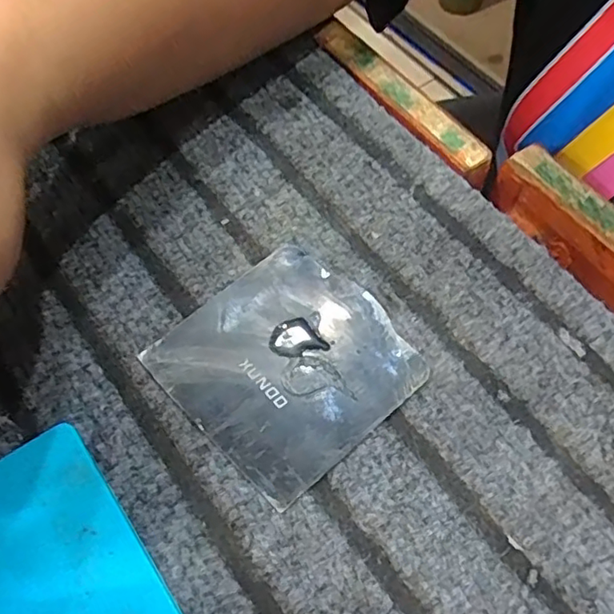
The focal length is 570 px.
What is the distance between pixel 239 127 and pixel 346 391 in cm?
13.5

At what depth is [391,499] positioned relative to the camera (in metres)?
0.184

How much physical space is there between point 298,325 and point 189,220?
68mm

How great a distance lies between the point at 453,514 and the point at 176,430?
0.319 feet

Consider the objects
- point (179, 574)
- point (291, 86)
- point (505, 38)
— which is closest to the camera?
point (179, 574)

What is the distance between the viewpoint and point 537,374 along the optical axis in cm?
20.6

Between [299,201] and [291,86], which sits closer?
[299,201]

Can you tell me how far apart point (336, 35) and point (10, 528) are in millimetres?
263

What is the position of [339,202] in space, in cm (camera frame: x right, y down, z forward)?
(1.3, -4.3, 24.5)

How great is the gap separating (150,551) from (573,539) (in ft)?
0.441

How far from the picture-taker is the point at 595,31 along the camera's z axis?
242 millimetres

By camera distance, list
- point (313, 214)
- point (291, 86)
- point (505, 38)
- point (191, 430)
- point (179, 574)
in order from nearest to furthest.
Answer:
point (179, 574), point (191, 430), point (313, 214), point (291, 86), point (505, 38)

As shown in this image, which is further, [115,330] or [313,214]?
[313,214]

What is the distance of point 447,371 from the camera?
207 millimetres

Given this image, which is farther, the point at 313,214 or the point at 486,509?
the point at 313,214

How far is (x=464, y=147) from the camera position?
26.2 cm

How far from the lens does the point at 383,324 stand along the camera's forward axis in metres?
0.215

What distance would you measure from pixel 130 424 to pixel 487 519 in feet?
0.407

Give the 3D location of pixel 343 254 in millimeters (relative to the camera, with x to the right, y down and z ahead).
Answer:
(14, -20, 232)

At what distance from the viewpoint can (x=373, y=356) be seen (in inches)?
8.17

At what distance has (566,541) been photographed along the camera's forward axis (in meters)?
0.177

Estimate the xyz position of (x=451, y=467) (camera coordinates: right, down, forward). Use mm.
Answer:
(48, 54, 189)

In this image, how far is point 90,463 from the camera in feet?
0.613
